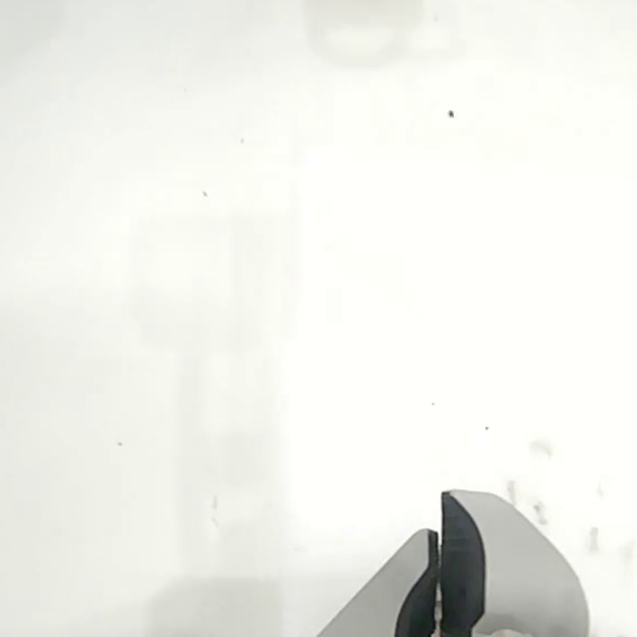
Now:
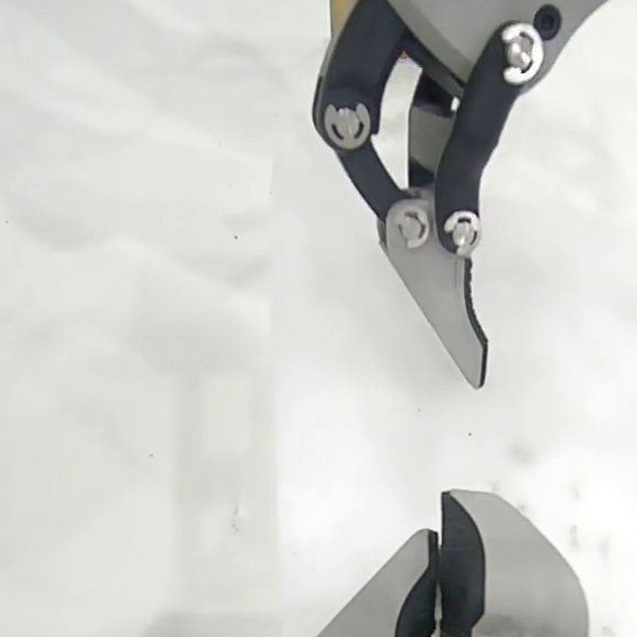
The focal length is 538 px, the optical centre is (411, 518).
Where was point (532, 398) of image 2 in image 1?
[540, 378]
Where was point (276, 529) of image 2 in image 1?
[273, 515]
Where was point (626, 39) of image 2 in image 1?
out of view
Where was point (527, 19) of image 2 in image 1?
out of view
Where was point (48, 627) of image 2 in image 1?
[38, 615]
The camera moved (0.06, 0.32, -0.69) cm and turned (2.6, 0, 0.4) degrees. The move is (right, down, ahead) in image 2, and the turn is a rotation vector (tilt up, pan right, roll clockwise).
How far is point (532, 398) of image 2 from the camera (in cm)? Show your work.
Match in image 1: (540, 378)
Lens distortion: small
With the camera's turn undone = (540, 378) rotated by (-2.6, 0, -0.4) degrees = (538, 403)
Disparity in x = 538 − 532 = 6 px, too small to triangulate
Depth ≈ 19.6 cm
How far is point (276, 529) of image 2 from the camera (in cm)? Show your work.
Match in image 1: (273, 515)
Lens distortion: small
With the camera's turn undone = (273, 515) rotated by (-2.6, 0, -0.4) degrees = (273, 540)
Disparity in y = 540 − 529 = 11 px
Pixels from centre = 540 − 518 = 22 px
Depth = (focal length × move down − pixels from centre × move ahead) ÷ disparity = (538 × 0.32 − 22 × (-0.69)) ÷ 11 = (172.16 − (-15.18)) ÷ 11 = 187.34 ÷ 11 = 17.0 cm
